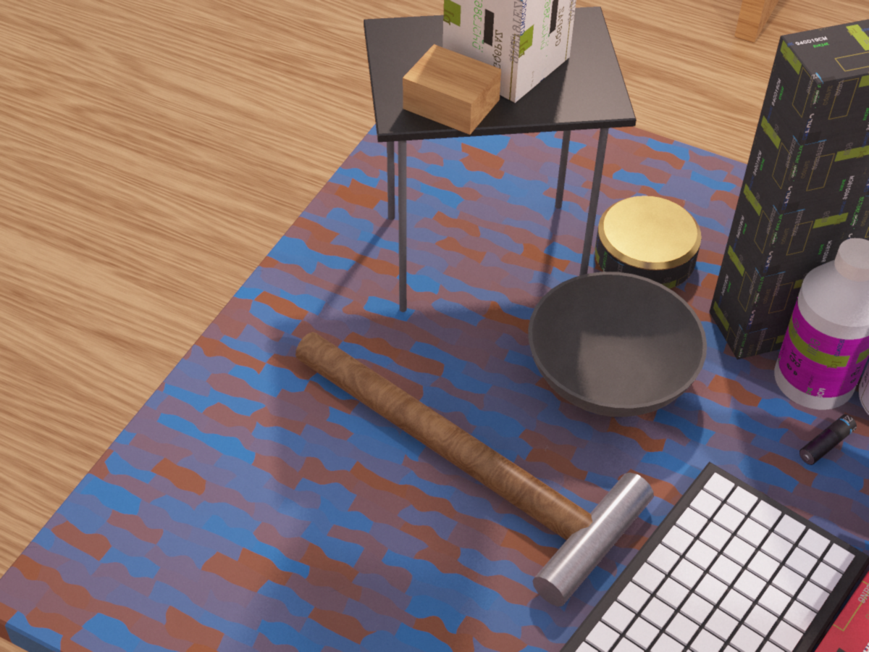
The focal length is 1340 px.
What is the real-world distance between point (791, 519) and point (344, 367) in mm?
345

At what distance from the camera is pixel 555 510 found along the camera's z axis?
0.936m

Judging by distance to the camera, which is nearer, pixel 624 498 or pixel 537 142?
pixel 624 498

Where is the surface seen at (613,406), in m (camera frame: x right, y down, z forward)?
(0.130, 0.058, 0.969)

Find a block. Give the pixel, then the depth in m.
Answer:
(451, 88), 0.917 m

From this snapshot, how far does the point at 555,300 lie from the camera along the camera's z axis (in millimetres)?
1048

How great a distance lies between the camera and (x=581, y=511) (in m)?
0.935

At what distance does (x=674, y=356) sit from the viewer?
3.411ft

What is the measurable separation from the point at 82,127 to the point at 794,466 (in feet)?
4.815

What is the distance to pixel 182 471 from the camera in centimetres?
98.2

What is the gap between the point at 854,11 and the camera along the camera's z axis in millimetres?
2360

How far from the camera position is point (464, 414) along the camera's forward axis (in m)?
1.020

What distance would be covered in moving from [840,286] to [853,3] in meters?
1.593

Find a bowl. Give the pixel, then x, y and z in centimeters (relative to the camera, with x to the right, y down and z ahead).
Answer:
[616, 343], at (14.5, 1.4, 106.2)

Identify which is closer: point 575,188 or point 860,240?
point 860,240

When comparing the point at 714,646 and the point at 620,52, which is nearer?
the point at 714,646

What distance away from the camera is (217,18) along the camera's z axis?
91.32 inches

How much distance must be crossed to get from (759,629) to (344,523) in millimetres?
294

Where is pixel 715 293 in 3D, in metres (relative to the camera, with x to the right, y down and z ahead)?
(0.225, -0.026, 1.070)
